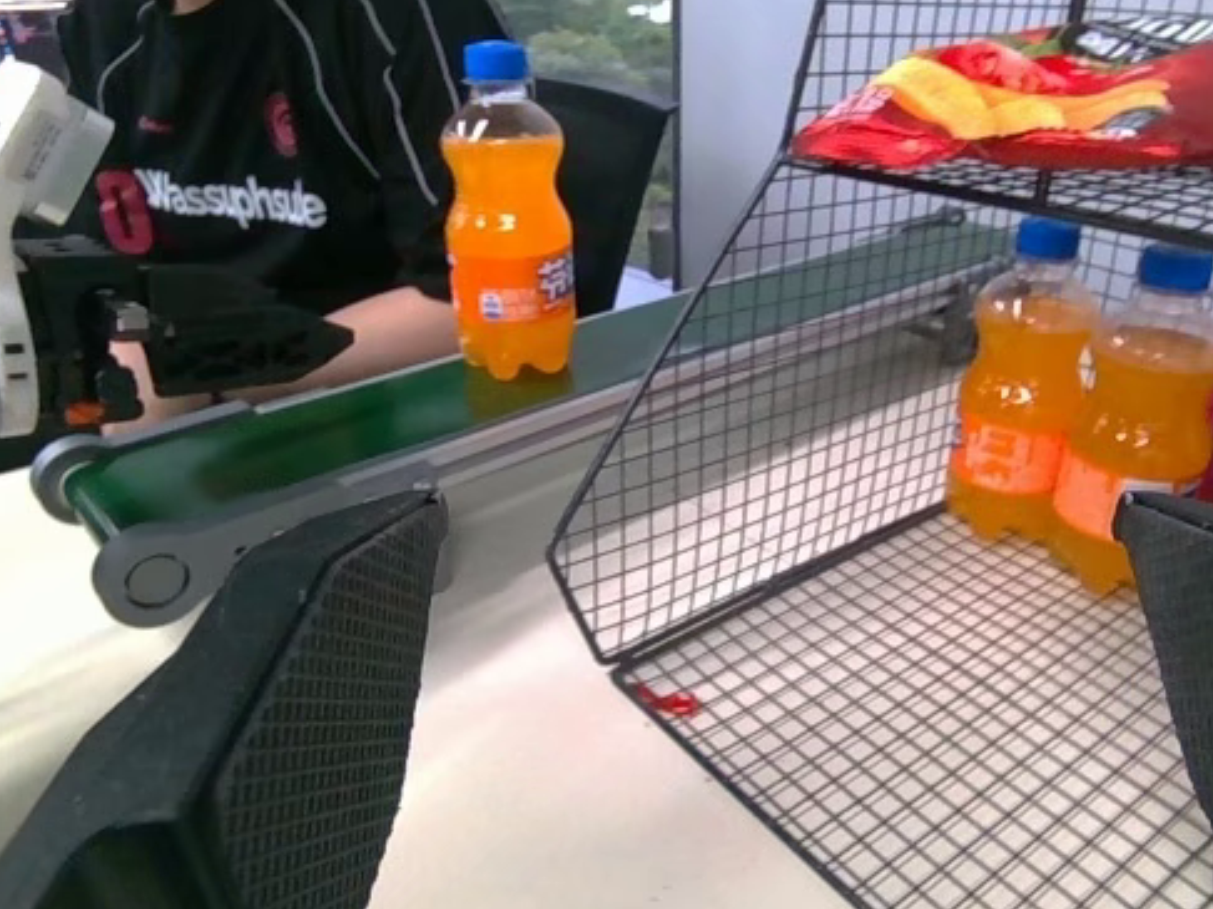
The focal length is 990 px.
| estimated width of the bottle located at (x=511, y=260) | 2.2 in. |
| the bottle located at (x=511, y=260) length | 6.2 in. |
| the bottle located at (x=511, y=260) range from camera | 18.8 in. |
